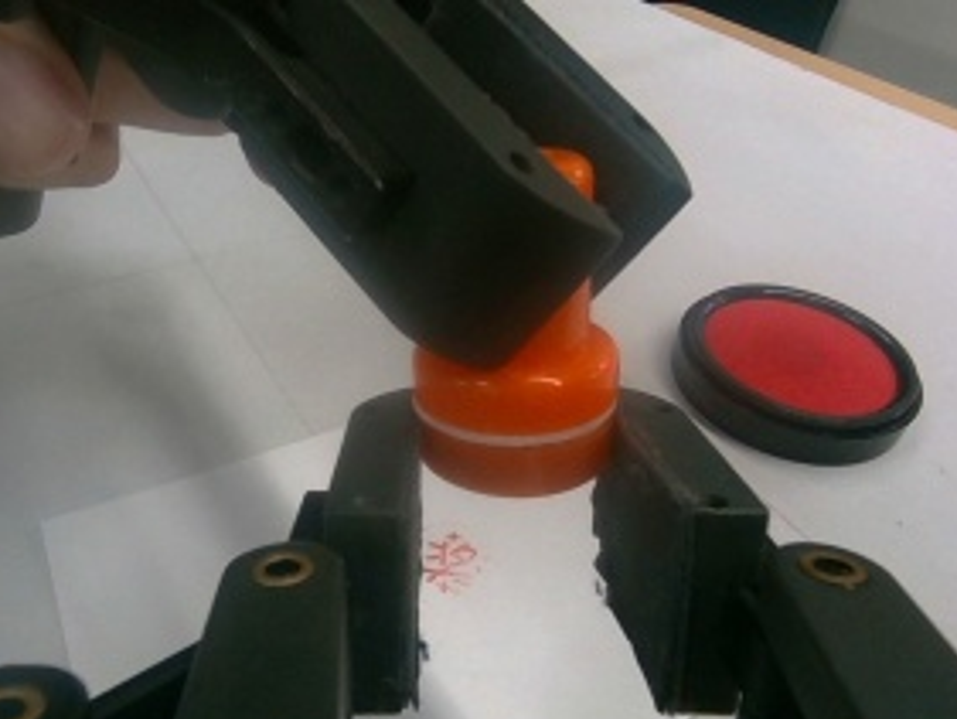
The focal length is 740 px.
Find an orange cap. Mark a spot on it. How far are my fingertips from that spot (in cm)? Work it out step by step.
Where the fingertips would meet: pixel (503, 451), depth ≈ 11.2 cm
Orange cap: pixel (512, 417), depth ≈ 8.8 cm
Ahead = object depth - fingertip depth = 8.8 - 11.2 = -2.4 cm
Right of the fingertips ≈ -0.1 cm
Down from the fingertips ≈ -0.5 cm
Distance = √(ahead² + right² + down²) = √((-2.4)² + (-0.1)² + (-0.5)²) = 2.5 cm
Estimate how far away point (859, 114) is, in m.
0.39
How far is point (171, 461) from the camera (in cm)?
18.7
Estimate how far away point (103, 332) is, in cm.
22.2
